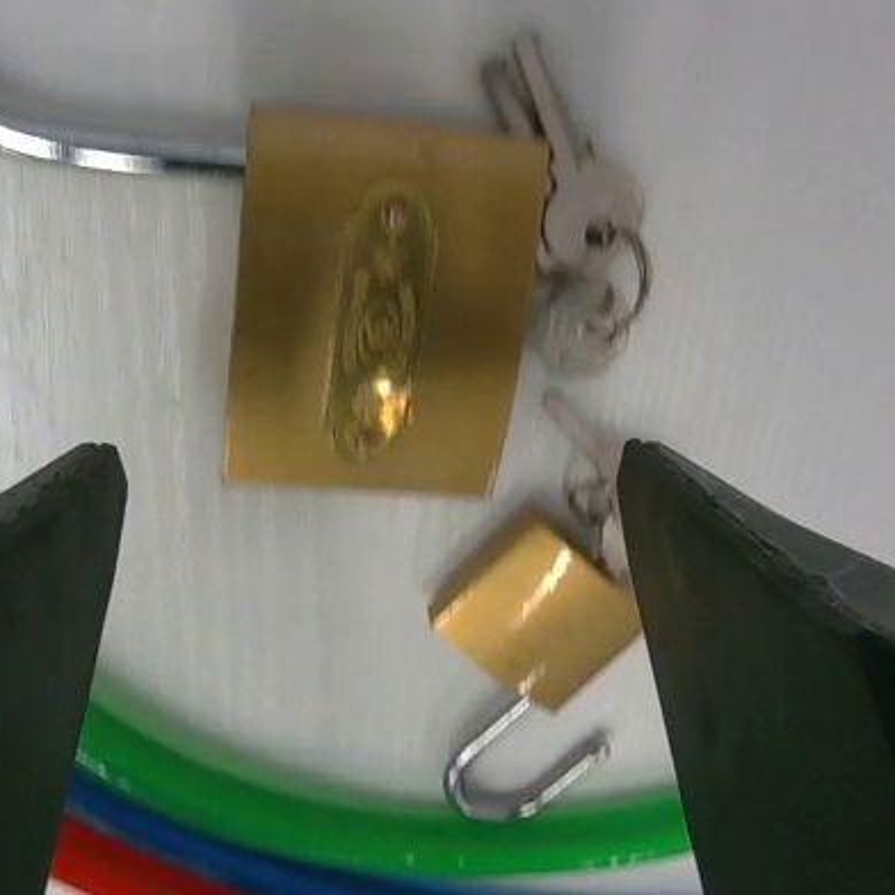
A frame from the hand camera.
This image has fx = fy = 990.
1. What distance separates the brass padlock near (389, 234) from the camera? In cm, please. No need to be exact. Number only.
17
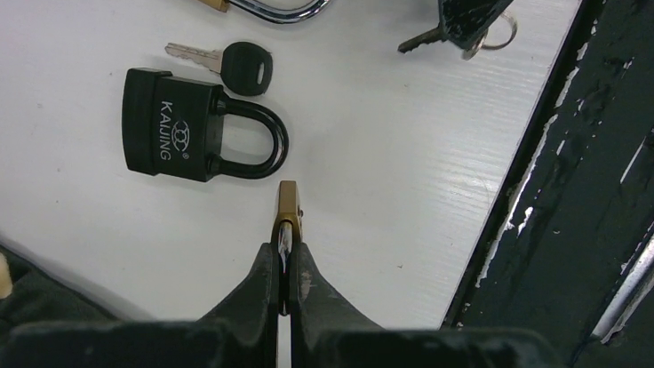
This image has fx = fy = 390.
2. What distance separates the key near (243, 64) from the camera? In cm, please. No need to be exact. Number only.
20
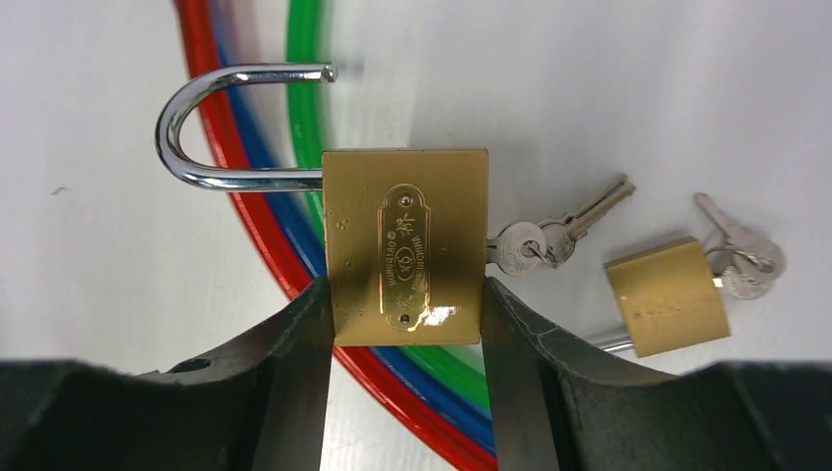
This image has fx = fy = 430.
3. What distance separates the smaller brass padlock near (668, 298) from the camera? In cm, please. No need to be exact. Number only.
15
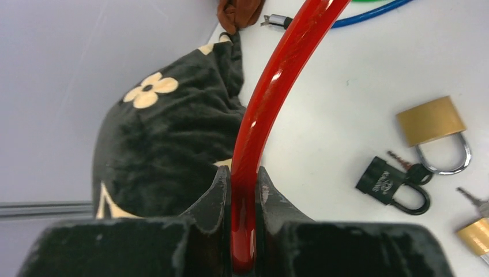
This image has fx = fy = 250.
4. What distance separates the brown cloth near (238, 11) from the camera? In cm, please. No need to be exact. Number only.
56
